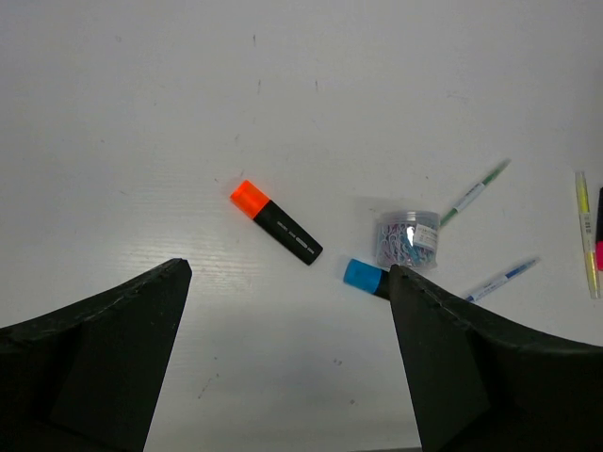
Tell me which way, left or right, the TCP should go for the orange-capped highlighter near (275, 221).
left

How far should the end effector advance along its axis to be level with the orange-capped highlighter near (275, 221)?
15.2 cm

